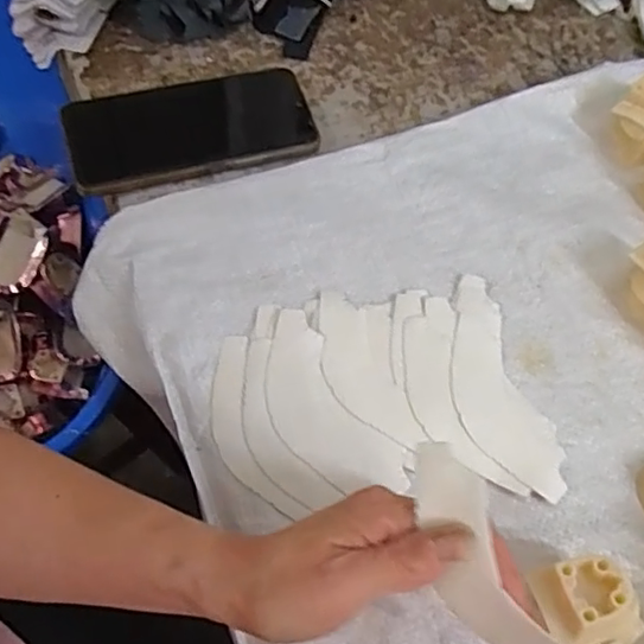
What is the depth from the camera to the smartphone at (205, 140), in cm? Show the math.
Edges: (69, 153), (311, 111)
Real size parallel to the image plane ≈ 16.6 cm
Size in pixels = √((311 - 69)² + (153 - 111)²) = 246 px
Focal length ≈ 690 px
Distance = focal length · real size / size in pixels = 690 · 16.6 / 246 = 46.6 cm
